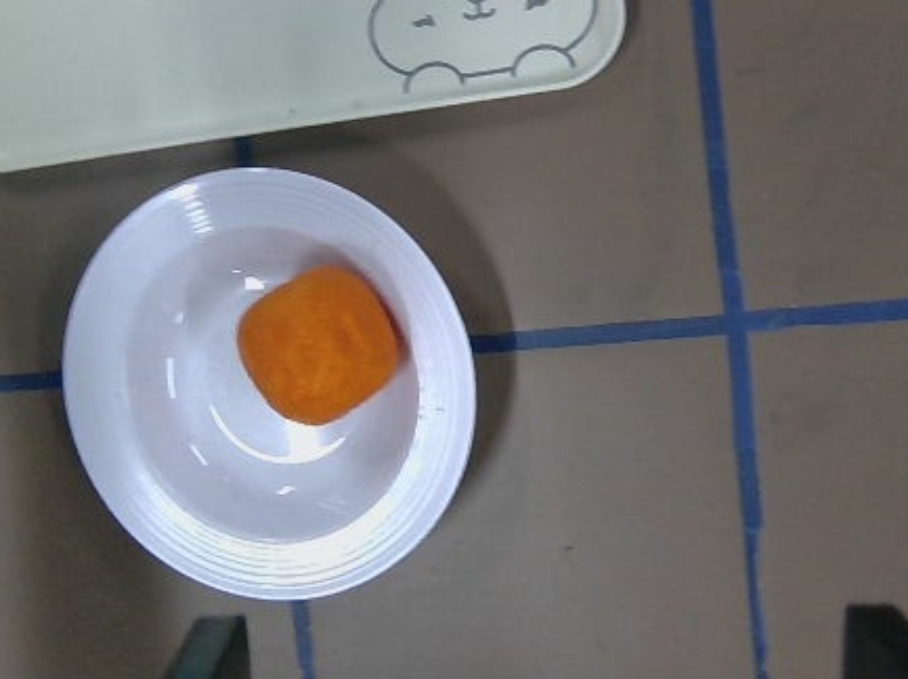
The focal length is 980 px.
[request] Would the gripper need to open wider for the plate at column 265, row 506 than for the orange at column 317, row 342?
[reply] yes
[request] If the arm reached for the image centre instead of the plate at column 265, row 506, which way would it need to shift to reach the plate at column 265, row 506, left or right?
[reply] left
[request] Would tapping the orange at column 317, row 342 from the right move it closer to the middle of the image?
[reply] no
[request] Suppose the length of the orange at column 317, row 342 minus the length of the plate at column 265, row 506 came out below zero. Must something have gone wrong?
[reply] no
